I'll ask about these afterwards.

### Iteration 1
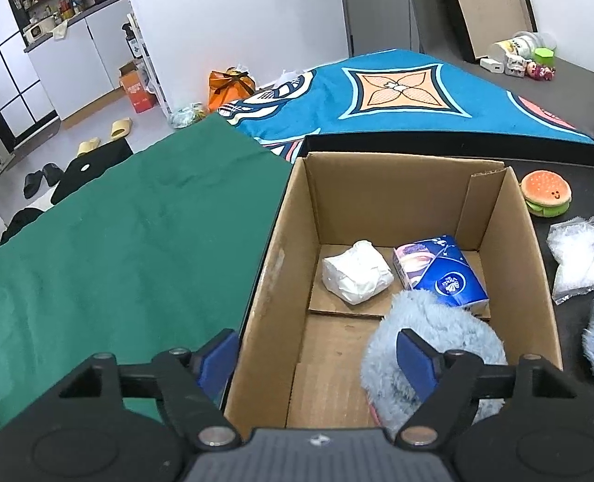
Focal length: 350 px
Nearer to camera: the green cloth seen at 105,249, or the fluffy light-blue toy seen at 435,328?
The fluffy light-blue toy
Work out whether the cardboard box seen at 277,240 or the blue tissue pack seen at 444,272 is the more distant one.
The blue tissue pack
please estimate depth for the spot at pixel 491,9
Approx. 61.9cm
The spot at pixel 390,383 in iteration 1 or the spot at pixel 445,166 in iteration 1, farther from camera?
The spot at pixel 445,166 in iteration 1
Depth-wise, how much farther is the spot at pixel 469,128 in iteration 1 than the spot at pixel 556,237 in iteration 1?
Approx. 16.9cm

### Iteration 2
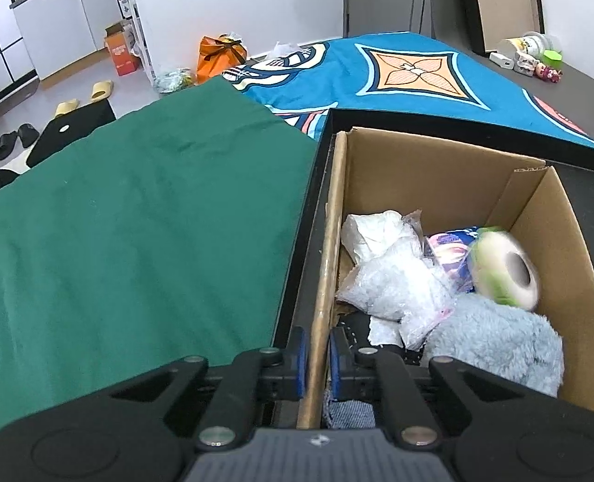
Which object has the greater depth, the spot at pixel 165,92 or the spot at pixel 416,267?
The spot at pixel 165,92
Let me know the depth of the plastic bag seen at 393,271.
Approx. 21.4cm
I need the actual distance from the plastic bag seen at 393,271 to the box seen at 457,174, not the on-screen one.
Approx. 8.4cm
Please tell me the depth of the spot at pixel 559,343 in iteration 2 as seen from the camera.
Approx. 13.6cm
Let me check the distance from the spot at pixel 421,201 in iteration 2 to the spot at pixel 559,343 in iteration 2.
Approx. 14.3cm
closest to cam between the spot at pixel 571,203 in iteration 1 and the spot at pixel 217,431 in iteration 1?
The spot at pixel 217,431 in iteration 1
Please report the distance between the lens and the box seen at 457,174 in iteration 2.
Approx. 22.1cm
